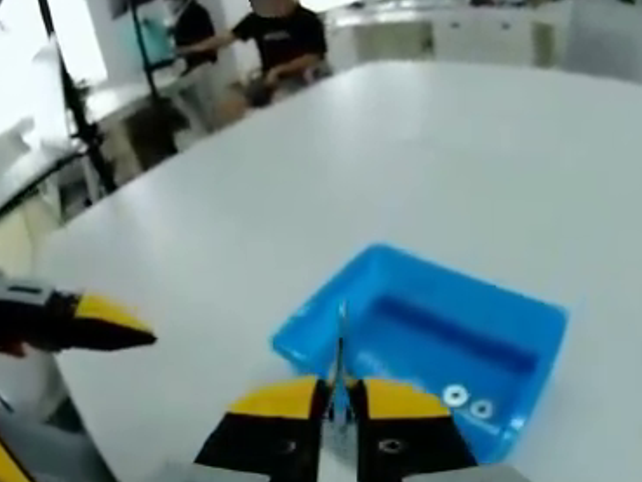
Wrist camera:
Looking at this photo, what's the depth of point (322, 392)? Round it.
around 10 cm
How far away from the viewer does point (453, 322) sit? Round it.
around 28 cm
How far away does point (374, 162) sit from the point where this was shot? Round it.
around 54 cm
Which object has the greater depth, point (399, 28) or point (387, 126)?
point (399, 28)
I want the one farther from the camera, point (374, 87) or point (183, 395).
point (374, 87)
